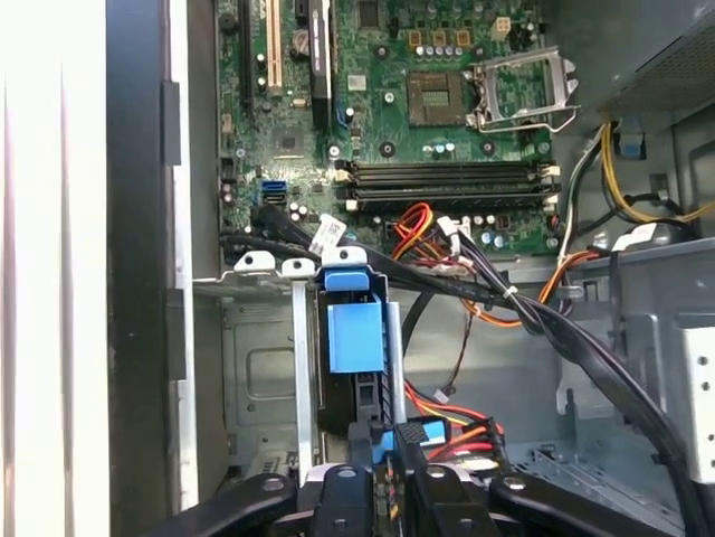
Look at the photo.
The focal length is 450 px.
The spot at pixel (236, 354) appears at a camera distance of 0.316 meters.
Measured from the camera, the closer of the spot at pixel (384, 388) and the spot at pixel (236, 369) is the spot at pixel (384, 388).
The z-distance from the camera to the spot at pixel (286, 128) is 0.317 meters.
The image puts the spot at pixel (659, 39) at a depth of 0.234 meters.
